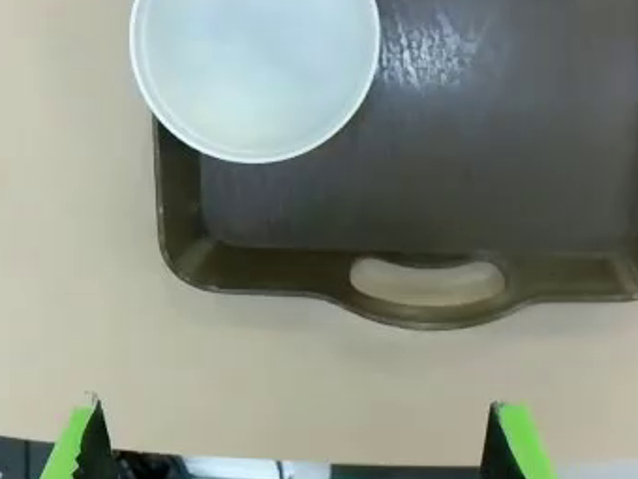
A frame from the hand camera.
The pale grey-blue bowl @ (256, 36) and pixel (492, 98) sit about 0.127 metres from each other.
Pixel (344, 359) lies at roughly 0.393 metres from the camera.
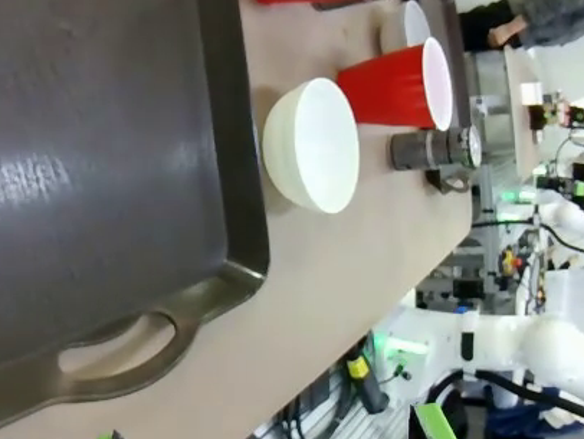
Pixel (540, 284) and pixel (522, 243) sit about 0.242 metres from each other.
Pixel (38, 62) lies at roughly 0.255 metres from the camera.
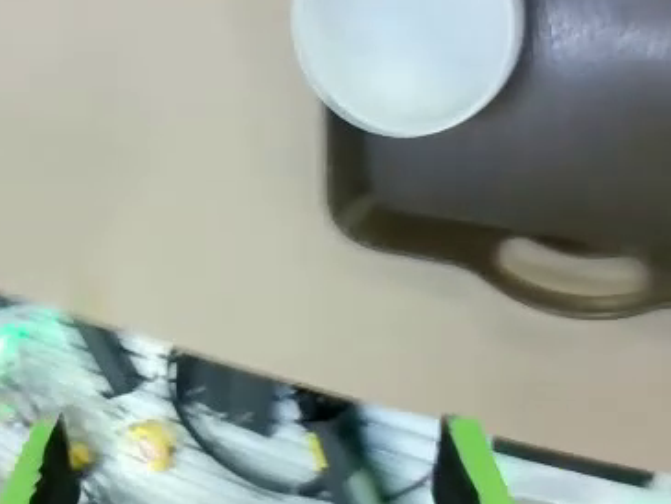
Pixel (649, 378) and the grey-blue bowl @ (405, 15) sit about 0.251 metres from each other.
The grey-blue bowl @ (405, 15) lies at roughly 0.349 metres from the camera.
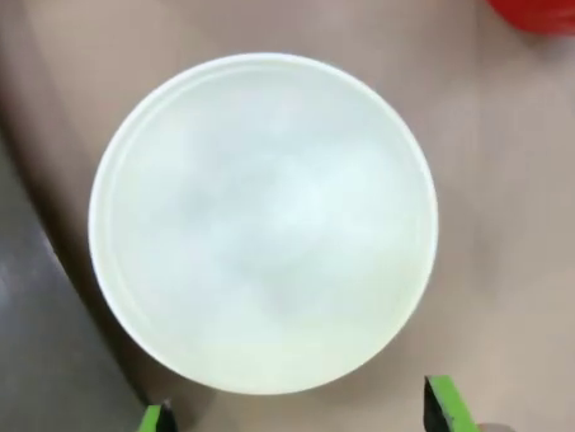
The white bowl @ (263, 224) and pixel (19, 395) sit about 0.141 metres from each other.
The white bowl @ (263, 224) lies at roughly 0.182 metres from the camera.
